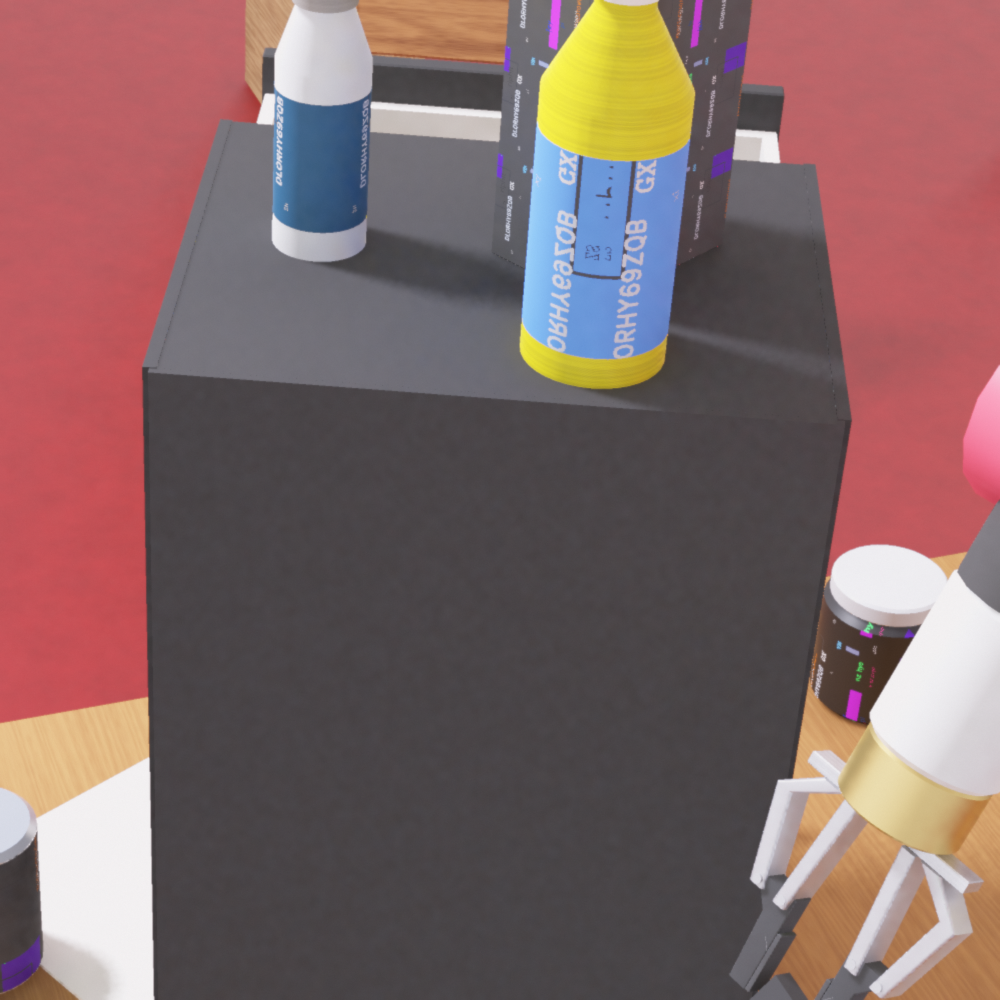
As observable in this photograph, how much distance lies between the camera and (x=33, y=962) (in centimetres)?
152.0

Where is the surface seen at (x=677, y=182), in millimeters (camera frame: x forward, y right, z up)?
(1066, 75, 134)

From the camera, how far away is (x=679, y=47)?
112.8 centimetres

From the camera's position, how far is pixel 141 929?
1.569 m

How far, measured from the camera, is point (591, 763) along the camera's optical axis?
120.1cm

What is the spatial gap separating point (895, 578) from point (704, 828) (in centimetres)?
58.1

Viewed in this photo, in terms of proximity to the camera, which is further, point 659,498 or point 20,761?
point 20,761

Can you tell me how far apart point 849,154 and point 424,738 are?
3.407 meters

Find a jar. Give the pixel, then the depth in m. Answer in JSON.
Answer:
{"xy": [869, 624], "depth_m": 1.743}

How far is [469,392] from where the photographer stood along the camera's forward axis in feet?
3.593

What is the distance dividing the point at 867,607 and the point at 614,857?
55.0 centimetres

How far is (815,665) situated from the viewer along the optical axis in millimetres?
1800

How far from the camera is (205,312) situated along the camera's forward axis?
1.139m

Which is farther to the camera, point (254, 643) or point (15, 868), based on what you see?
point (15, 868)

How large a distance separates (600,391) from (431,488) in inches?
3.42

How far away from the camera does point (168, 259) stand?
398.4 cm

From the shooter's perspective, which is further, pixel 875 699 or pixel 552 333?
pixel 875 699

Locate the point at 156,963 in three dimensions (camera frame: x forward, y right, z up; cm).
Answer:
(129.0, -17.5, -23.7)
